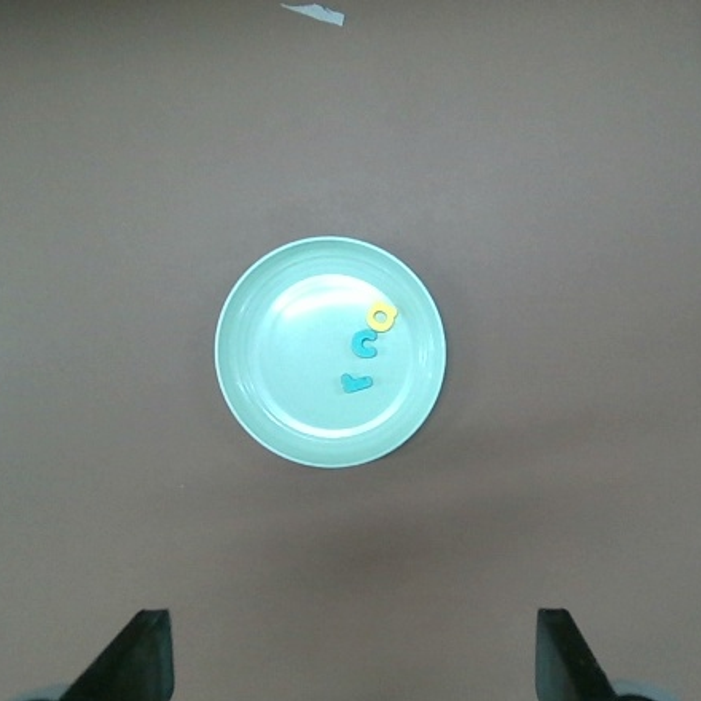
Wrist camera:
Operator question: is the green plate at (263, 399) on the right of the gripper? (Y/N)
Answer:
N
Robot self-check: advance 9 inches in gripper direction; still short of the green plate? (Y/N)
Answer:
Y
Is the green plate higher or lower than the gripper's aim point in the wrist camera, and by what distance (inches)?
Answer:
I'd say 0.8 inches up.
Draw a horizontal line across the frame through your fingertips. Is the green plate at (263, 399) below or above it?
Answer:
In the frame, the green plate at (263, 399) is above the fingertips.
